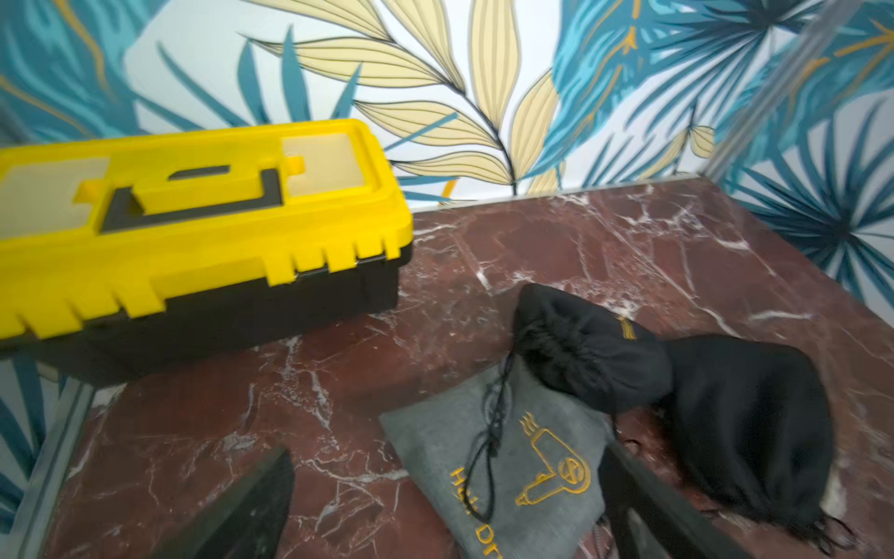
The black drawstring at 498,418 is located 9.0 inches from the end effector's fingertips.
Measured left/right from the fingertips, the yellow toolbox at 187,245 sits 8.0 inches to the left.
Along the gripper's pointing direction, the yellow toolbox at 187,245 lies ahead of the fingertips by 6.7 inches.
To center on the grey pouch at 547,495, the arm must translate right.
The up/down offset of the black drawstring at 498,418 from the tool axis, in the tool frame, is 6.4 inches down.
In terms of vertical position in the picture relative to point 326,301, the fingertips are further down.
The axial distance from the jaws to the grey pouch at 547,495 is 3.5 inches.
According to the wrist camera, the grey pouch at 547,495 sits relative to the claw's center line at 6.7 inches down.
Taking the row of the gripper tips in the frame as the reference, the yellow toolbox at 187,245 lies above it.
